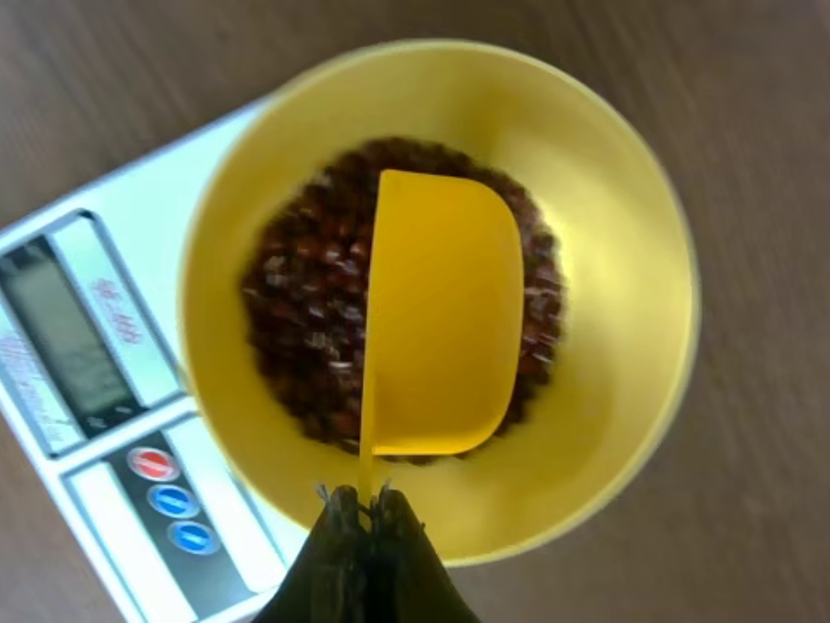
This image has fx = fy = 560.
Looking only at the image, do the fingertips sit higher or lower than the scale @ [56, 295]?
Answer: In the image, the fingertips appear lower than the scale @ [56, 295].
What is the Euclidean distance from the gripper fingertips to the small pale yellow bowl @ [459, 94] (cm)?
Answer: The gap from the gripper tips to the small pale yellow bowl @ [459, 94] is around 10.2 cm.
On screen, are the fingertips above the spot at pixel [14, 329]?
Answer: No.
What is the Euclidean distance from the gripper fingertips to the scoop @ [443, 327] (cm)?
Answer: The gap from the gripper tips to the scoop @ [443, 327] is around 3.5 cm.
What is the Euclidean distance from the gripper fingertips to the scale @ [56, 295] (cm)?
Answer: The gap from the gripper tips to the scale @ [56, 295] is around 14.2 cm.
